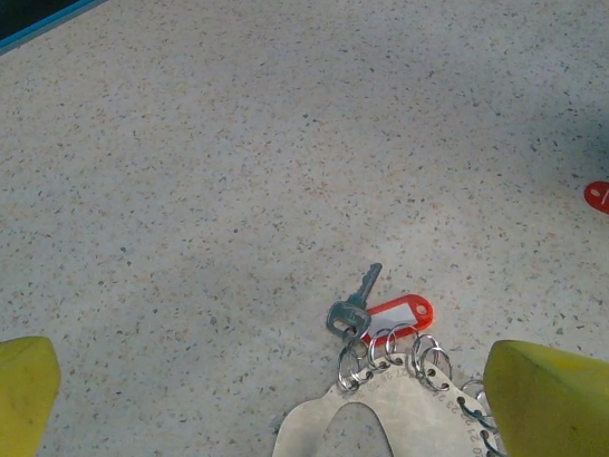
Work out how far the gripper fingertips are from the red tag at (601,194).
roughly 11.6 inches
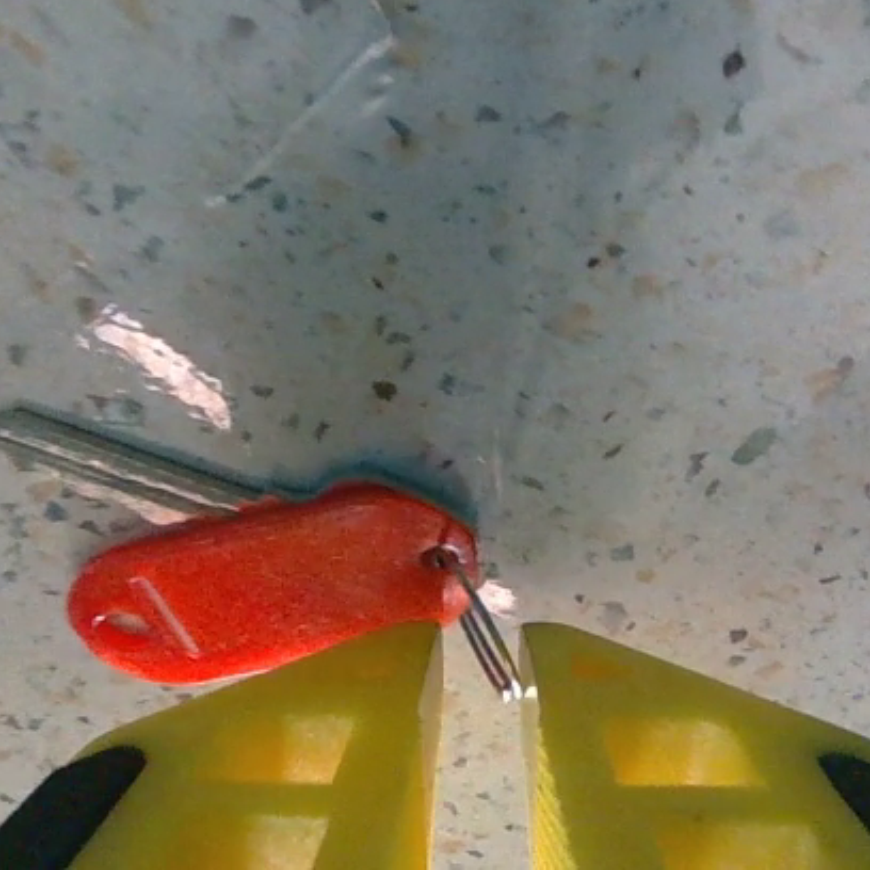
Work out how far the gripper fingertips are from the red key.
roughly 1.0 inches
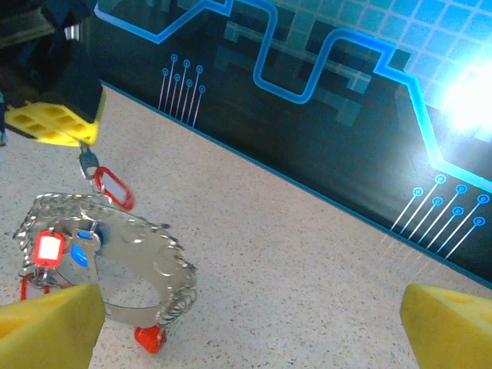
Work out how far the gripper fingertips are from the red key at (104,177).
roughly 7.5 inches
